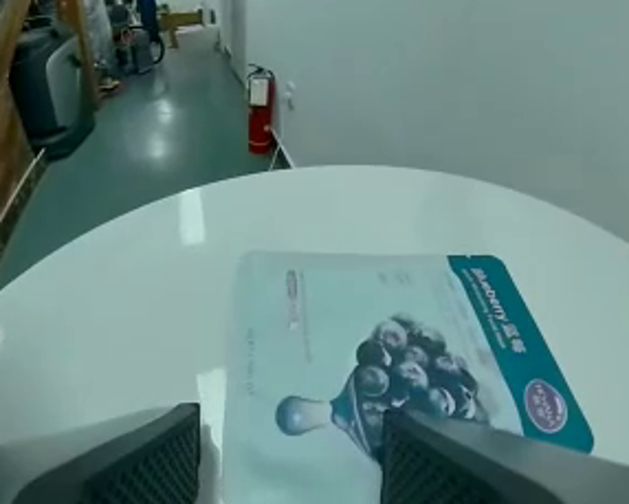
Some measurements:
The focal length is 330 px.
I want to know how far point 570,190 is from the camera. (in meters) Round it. ~0.34 m
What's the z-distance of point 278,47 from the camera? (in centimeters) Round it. ~144 cm
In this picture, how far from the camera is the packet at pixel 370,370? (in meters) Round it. ~0.13 m
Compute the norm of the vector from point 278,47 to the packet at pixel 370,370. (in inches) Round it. ~66 in
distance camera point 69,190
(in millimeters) ~1440 mm
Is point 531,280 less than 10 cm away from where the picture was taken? no
